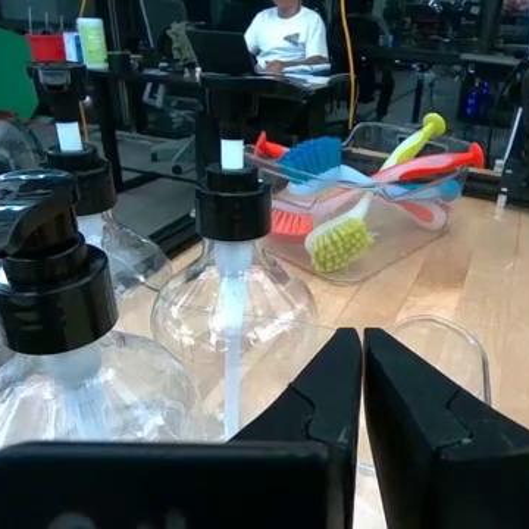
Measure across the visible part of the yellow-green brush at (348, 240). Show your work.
Physical span ≈ 4.8 cm
Endpoints: (334, 219), (360, 256)
Span in the image = √((360 − 334)² + (256 − 219)²) = 45 px
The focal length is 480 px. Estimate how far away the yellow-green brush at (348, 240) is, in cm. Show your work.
Depth = focal length × physical span / span in the image = 480 × 4.8 / 45 = 51.2 cm
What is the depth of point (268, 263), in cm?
21.0
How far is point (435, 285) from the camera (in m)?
0.486
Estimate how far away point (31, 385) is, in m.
0.135
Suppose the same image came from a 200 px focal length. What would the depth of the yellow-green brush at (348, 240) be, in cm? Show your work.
Depth = focal length × physical span / span in the image = 200 × 4.8 / 45 = 21.3 cm
